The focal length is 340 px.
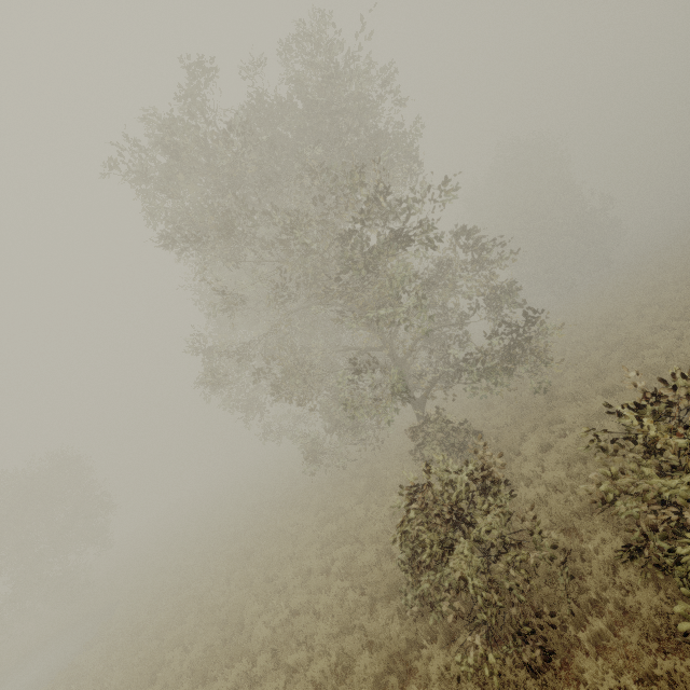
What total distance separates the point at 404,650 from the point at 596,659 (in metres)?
3.45

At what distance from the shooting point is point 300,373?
1392cm

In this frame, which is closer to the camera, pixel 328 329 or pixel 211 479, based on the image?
pixel 328 329

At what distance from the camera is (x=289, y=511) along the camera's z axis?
1805cm

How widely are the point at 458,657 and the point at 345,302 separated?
29.1ft

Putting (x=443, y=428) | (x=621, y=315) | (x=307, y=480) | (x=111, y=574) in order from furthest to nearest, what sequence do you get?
(x=111, y=574) > (x=307, y=480) > (x=621, y=315) > (x=443, y=428)

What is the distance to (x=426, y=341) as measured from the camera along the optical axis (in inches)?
715

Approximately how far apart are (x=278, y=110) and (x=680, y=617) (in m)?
16.4

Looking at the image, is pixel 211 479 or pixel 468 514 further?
pixel 211 479

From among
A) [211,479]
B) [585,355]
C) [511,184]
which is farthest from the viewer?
[211,479]

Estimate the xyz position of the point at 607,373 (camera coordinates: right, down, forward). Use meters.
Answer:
(10.37, 1.13, 13.63)

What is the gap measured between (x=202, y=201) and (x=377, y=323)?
25.3ft

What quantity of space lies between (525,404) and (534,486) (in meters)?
6.58

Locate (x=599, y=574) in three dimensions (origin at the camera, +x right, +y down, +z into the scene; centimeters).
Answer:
(426, 383, 577)

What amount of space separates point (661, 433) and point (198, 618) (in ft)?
50.6

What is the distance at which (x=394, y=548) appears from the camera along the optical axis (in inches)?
388

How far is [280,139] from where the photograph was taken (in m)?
13.4

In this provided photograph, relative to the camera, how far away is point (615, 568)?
605 cm

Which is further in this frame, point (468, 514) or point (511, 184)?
point (511, 184)
